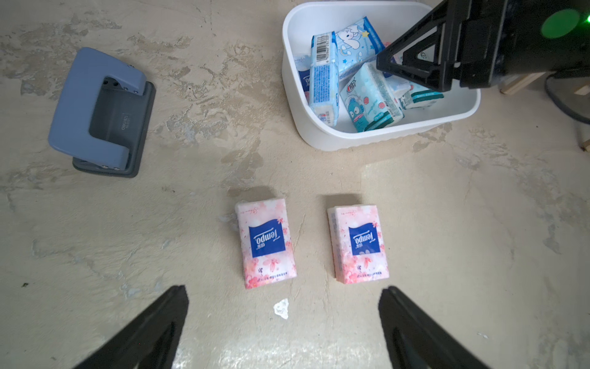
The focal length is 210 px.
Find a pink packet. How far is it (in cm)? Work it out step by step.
Pixel: (265, 235)
Edges: (241, 246), (290, 240)
Size in the image = √((290 - 241)² + (246 - 240)²) = 49 px
Actual size ≈ 4.7 cm
Distance from the camera = focal length × actual size / size in the image = 210 × 4.7 / 49 = 20.1 cm
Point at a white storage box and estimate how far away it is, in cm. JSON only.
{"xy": [312, 18], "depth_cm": 25.3}
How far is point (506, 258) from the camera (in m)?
0.282
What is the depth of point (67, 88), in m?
0.172
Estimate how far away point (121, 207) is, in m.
0.205
